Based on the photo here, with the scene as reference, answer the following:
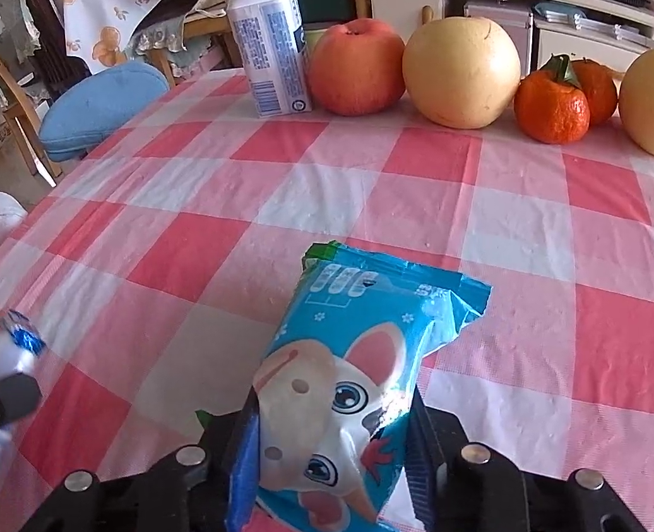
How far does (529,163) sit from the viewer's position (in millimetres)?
209

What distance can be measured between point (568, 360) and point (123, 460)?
183mm

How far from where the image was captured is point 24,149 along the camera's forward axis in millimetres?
1532

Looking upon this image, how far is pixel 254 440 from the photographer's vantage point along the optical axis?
90 mm

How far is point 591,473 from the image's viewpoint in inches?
2.37

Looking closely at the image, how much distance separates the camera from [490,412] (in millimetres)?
121

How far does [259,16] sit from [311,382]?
0.824ft

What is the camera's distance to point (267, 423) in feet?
0.310

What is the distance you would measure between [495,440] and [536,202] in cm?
13.2

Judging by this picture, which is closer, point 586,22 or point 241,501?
point 241,501

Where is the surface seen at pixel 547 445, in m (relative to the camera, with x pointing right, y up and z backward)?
(0.077, -0.062, -0.108)

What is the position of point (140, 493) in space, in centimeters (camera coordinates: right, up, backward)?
(-3.8, -4.5, -6.1)

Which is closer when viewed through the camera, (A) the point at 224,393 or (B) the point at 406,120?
(A) the point at 224,393

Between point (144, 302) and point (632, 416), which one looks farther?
point (144, 302)

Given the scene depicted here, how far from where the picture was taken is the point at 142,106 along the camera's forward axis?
0.611 meters

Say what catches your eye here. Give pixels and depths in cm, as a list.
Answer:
- blue snack packet (371,352): 10.1 cm
- upright white milk bottle (270,48): 25.2 cm
- apple (355,67): 24.0 cm

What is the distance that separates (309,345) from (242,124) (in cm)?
24.6

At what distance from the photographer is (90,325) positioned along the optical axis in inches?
7.05
